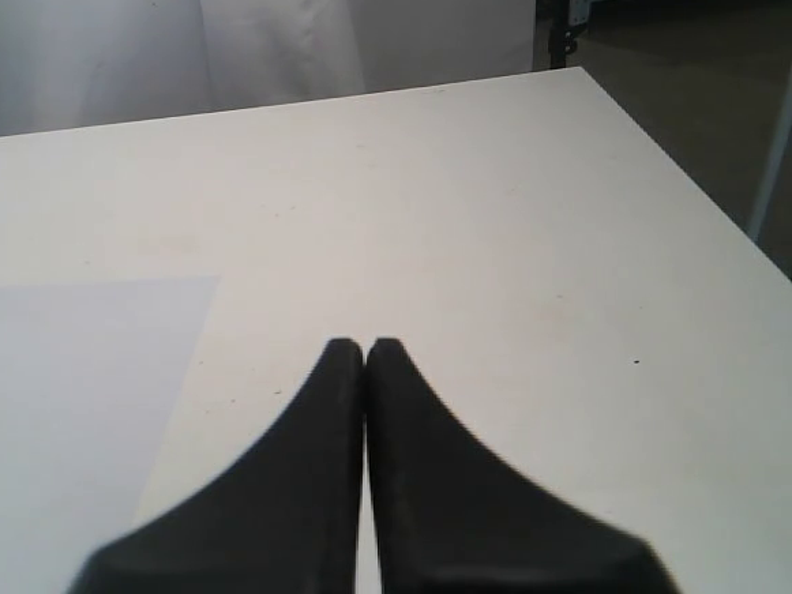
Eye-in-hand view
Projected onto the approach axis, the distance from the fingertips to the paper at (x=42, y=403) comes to 0.208 metres.
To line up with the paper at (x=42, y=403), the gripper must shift left.
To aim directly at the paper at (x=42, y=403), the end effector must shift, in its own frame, down.
